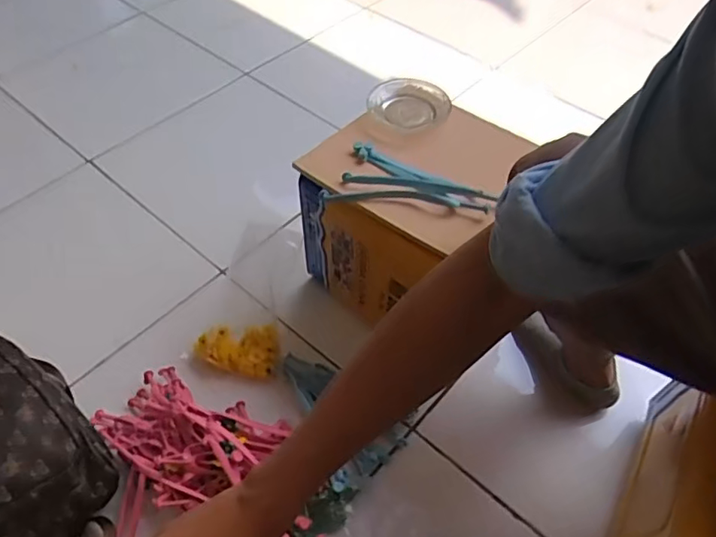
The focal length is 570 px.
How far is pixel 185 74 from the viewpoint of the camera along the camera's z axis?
1282 mm

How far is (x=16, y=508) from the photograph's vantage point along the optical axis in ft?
1.934

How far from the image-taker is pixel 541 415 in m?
0.771

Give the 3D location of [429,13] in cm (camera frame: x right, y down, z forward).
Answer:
(18.3, -65.0, 144.6)

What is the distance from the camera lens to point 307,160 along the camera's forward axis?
696 mm

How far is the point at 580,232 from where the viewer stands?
0.294m

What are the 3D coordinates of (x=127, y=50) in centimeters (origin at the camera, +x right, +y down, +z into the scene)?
(-51.6, -48.7, 126.8)

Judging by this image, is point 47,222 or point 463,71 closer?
point 47,222

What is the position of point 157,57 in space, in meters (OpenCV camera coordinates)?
(-0.452, -0.476, 1.278)

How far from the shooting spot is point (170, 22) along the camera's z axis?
1315mm

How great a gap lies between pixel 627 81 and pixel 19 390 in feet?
4.538

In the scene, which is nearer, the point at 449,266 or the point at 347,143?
the point at 449,266

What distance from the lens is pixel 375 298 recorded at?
75.5 cm

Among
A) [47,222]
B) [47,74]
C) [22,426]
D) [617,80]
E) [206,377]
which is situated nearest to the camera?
[22,426]

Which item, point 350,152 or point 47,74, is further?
point 47,74

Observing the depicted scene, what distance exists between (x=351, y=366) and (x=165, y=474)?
0.419 m

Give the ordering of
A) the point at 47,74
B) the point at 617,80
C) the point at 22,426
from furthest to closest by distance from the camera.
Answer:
the point at 617,80, the point at 47,74, the point at 22,426

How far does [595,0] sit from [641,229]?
134.5 centimetres

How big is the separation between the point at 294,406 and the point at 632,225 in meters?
0.622

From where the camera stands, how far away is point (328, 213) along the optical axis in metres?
0.705

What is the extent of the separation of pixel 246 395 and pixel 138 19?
98.8cm

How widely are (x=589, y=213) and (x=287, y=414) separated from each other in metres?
0.615

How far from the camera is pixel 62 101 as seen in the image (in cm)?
125.1
